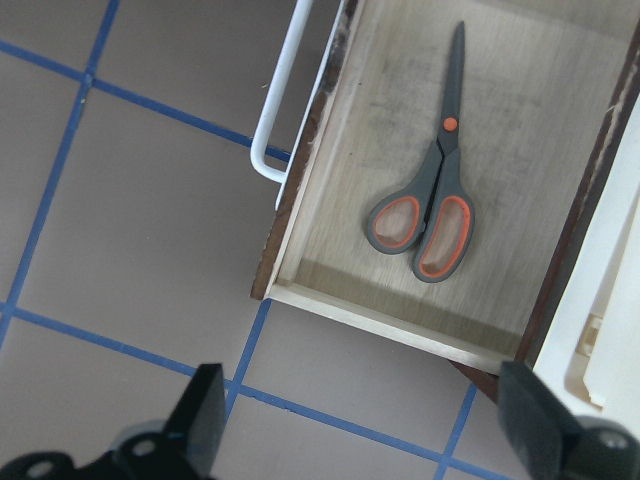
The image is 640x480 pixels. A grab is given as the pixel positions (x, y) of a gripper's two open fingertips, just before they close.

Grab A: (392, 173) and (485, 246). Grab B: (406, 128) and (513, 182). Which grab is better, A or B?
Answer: A

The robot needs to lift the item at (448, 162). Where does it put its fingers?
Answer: [[399, 168], [488, 239]]

